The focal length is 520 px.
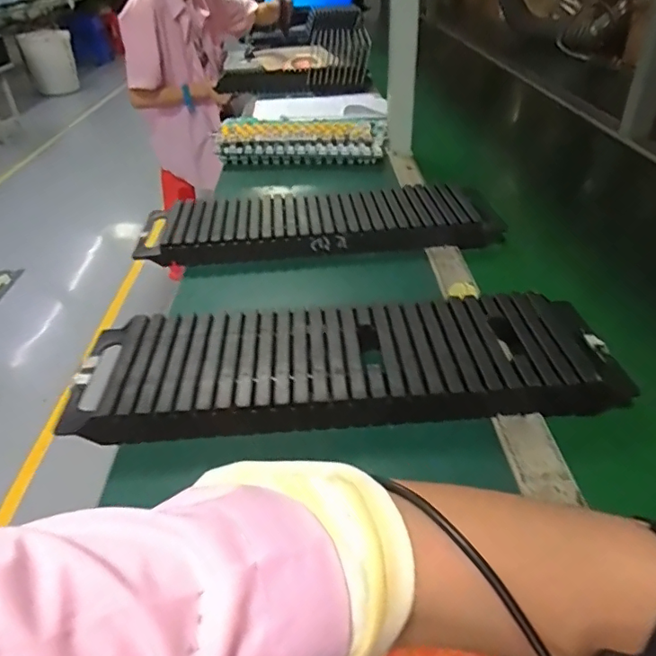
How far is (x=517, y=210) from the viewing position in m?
2.153

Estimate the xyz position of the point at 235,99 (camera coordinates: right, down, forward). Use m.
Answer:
(-0.277, -0.688, 1.573)

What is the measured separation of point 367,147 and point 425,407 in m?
0.586

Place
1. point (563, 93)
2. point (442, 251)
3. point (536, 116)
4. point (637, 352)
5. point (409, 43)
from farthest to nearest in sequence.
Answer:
point (536, 116) > point (563, 93) > point (637, 352) > point (409, 43) > point (442, 251)

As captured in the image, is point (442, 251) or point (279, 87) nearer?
point (442, 251)

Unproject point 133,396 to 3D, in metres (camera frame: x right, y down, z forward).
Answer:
(-0.153, 0.054, 0.410)

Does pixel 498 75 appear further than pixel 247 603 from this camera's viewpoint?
Yes

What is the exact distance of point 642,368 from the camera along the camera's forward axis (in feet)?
3.066

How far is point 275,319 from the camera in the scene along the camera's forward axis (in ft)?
1.612

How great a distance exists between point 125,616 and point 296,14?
209.5 centimetres

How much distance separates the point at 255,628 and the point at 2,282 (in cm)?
229.3

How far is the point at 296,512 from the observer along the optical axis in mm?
168

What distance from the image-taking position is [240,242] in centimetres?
62.6

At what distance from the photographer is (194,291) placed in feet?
1.978

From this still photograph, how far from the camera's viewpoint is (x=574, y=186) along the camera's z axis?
6.205 ft

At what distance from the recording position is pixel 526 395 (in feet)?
1.344

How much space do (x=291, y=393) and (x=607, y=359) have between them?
275 millimetres

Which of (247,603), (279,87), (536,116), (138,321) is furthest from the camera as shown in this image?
(536,116)

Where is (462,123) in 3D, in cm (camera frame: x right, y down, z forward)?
(59.8, -91.0, 232.8)

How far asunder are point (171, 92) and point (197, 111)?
0.088m

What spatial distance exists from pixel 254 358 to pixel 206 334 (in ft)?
0.189

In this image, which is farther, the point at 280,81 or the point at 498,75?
the point at 498,75

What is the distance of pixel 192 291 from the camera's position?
0.602 m
